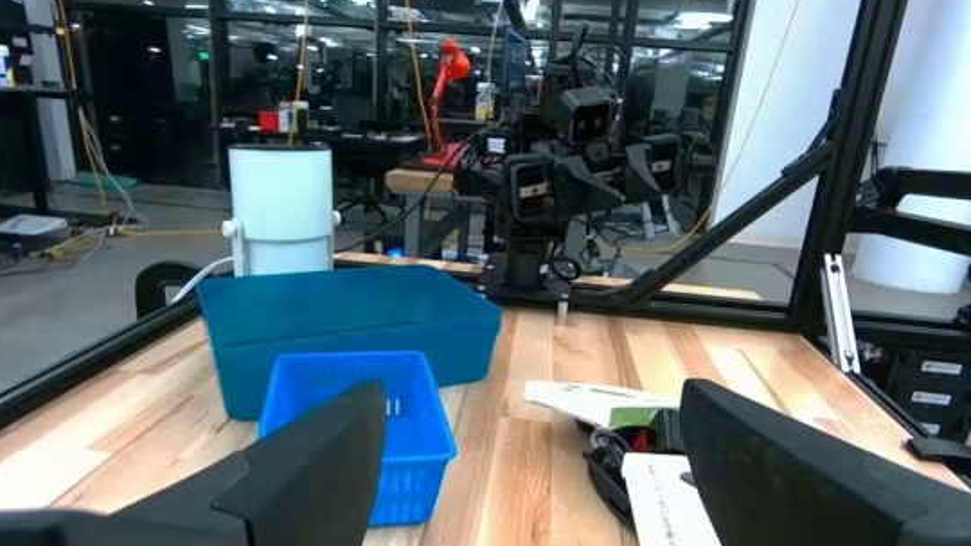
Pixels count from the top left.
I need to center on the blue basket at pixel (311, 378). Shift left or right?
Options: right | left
left
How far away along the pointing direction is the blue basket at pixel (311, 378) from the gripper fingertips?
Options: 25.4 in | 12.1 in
12.1 in
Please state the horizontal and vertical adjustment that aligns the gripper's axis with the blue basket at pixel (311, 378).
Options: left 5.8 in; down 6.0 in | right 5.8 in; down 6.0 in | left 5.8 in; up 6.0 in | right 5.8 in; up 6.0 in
left 5.8 in; down 6.0 in
